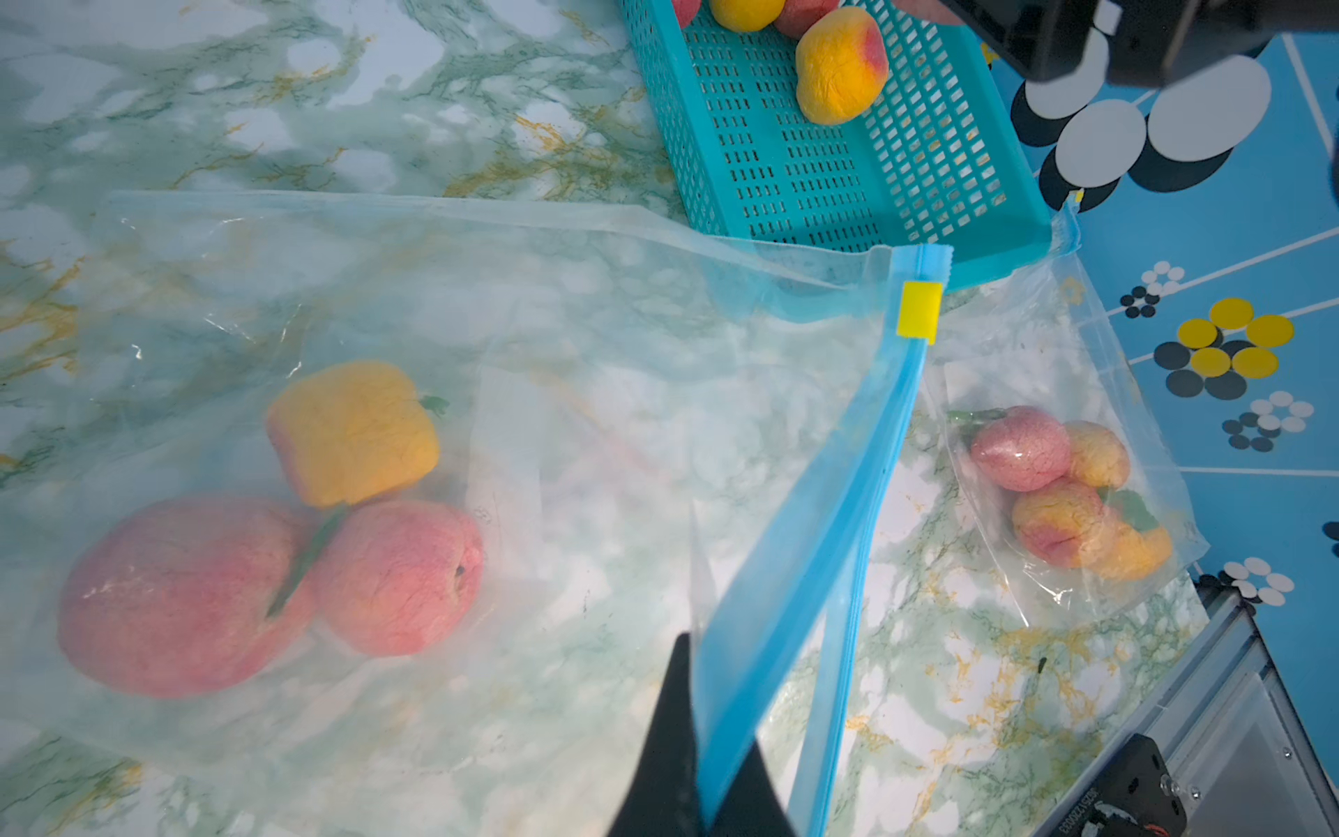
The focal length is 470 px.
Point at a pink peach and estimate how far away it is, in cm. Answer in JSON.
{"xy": [397, 570], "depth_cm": 21.0}
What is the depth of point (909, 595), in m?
0.356
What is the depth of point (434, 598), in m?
0.216
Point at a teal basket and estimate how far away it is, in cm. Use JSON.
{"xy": [913, 176], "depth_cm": 40.8}
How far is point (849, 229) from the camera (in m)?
0.410
